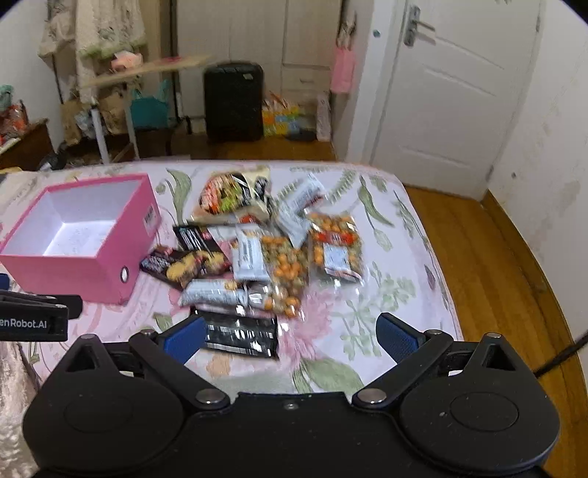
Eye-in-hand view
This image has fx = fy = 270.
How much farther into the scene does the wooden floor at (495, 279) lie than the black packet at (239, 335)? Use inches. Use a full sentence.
With the black packet at (239, 335) set to zero depth, the wooden floor at (495, 279) sits at 28.8 inches.
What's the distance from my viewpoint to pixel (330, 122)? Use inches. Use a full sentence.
In camera coordinates, pixel (330, 122) has a depth of 67.2 inches.
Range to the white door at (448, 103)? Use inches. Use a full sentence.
Looking through the camera, the white door at (448, 103) is about 42.4 inches away.
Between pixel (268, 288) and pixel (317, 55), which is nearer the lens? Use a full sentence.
Comparing pixel (317, 55) and pixel (268, 288), the smaller distance from the camera belongs to pixel (268, 288).
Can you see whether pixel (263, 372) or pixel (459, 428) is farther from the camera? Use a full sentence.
Depth comparison of pixel (263, 372) and pixel (459, 428): the farther is pixel (263, 372).
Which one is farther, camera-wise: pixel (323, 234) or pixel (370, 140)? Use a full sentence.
Comparing how far pixel (323, 234) and pixel (370, 140) are from the camera, the farther is pixel (370, 140).
